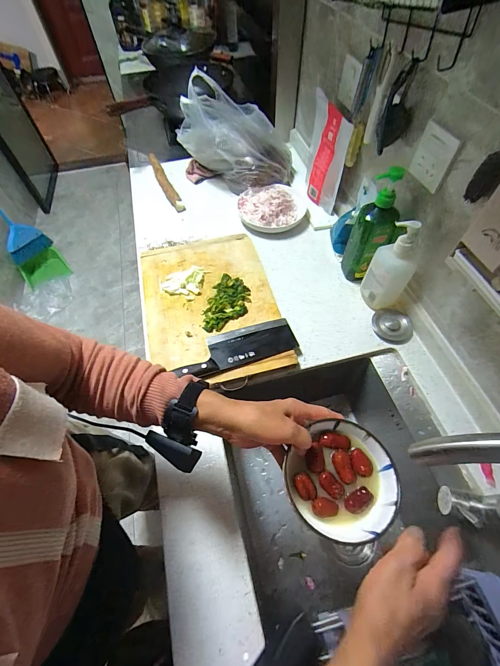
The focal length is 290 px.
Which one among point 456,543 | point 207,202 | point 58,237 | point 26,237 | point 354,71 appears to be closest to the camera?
point 456,543

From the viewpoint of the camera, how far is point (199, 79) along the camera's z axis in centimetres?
77.0

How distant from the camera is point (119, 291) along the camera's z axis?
169.5cm

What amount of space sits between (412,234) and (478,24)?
0.269 meters

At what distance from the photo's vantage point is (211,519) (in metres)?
0.471

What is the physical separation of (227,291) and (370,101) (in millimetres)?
481

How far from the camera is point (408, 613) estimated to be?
0.257 m

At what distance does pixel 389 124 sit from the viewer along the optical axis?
0.580m

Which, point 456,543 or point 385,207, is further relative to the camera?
point 385,207

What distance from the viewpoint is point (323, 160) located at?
0.803 metres

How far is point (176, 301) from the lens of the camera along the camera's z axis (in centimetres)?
68.4

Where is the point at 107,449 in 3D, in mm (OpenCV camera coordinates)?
(-243, 201, 492)

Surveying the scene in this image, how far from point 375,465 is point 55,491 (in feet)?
1.173

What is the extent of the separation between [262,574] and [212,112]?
112.7cm

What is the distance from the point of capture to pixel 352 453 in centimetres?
38.4

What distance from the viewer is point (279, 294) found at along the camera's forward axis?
2.353 ft

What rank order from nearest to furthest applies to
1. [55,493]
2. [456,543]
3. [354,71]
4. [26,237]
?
[55,493] < [456,543] < [354,71] < [26,237]

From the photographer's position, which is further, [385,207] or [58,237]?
[58,237]

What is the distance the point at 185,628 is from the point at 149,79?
199.9 cm

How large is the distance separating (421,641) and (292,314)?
608 millimetres

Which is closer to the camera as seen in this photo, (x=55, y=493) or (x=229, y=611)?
(x=55, y=493)

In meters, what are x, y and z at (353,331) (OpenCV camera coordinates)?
(0.230, -0.001, 0.656)

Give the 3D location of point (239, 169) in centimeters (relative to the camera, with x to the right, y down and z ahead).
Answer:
(-3.0, -47.1, 86.7)
